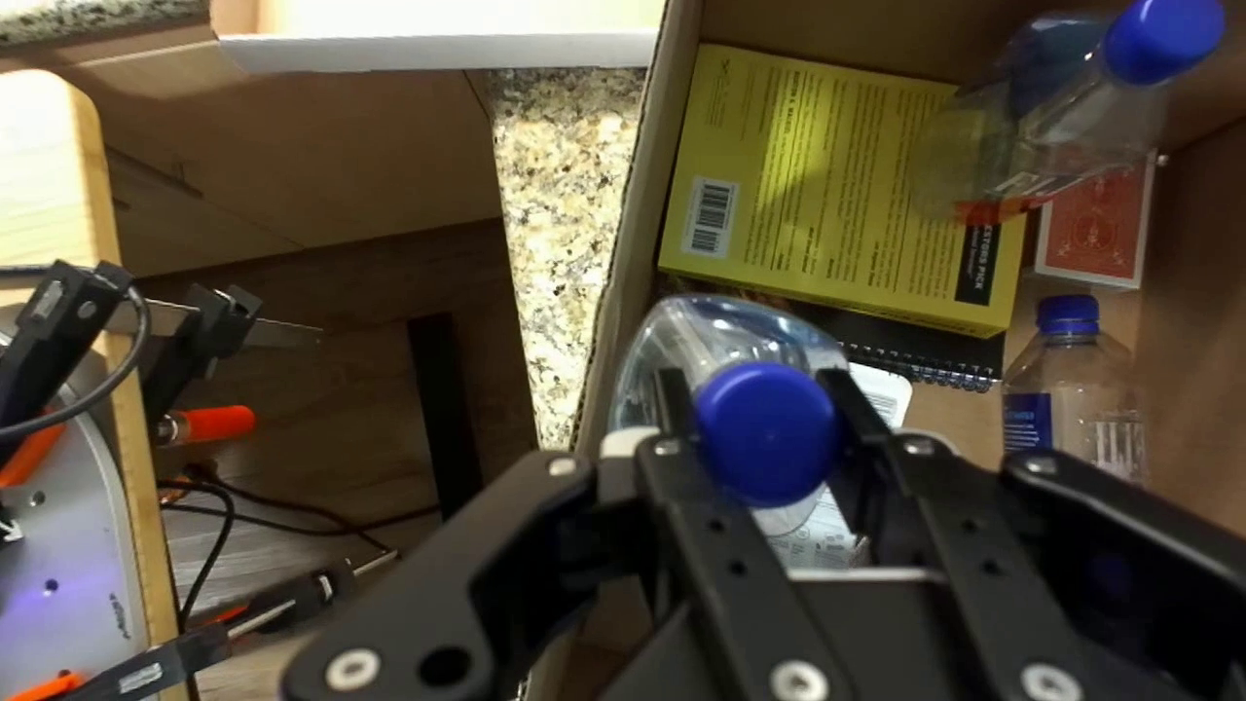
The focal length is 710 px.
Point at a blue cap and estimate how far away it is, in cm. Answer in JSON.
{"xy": [768, 443], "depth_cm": 14.9}
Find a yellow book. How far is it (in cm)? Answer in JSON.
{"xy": [826, 185], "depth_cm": 42.2}
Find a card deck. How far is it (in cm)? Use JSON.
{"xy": [1096, 224], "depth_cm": 43.7}
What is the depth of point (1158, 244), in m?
0.441
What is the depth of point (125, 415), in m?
0.343
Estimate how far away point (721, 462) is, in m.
0.150
